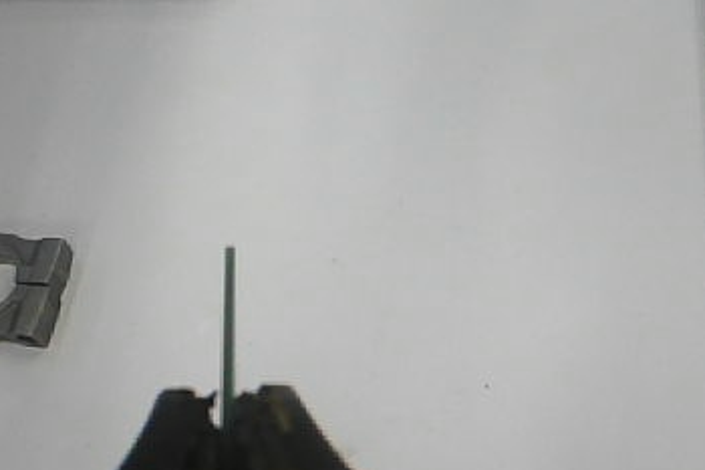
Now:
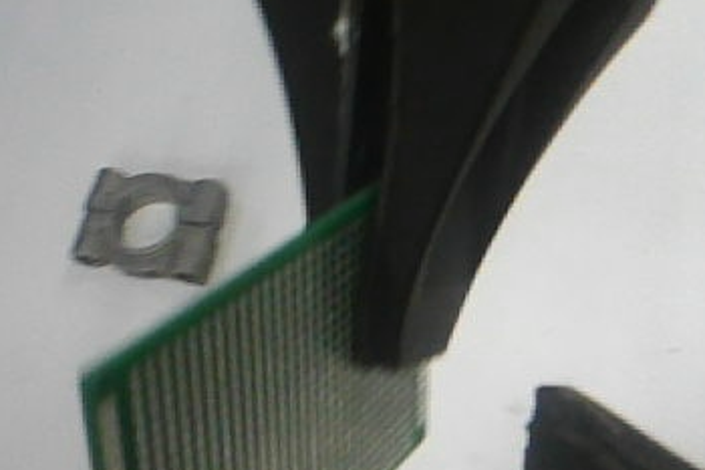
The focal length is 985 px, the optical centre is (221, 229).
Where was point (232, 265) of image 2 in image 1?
[74, 324]
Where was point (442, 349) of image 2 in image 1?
moved
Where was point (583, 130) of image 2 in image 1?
[414, 179]
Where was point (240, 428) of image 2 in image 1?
moved
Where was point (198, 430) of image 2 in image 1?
moved
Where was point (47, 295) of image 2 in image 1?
out of view
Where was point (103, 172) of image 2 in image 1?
out of view
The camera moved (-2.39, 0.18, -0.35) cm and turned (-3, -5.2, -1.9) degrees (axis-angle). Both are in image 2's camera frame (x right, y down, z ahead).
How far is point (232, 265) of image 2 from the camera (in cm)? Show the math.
In image 1: (74, 324)
Lens distortion: small
Without the rotation = (74, 324) rotated by (3, 5.2, 1.9) degrees = (163, 268)
Disparity in x = 163 - 232 = -69 px
Pixels from centre = 163 - 221 = -58 px
Depth = (focal length * move right - pixels from centre * move ahead) / disparity = (985 * (-2.39) - (-58) * (-0.35)) / (-69) = (-2354.15 - 20.3) / (-69) = -2374.45 / (-69) = 34.4 cm
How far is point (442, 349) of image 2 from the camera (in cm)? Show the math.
In image 1: it moved, so can't triangulate
Depth by eye: about 16.2 cm
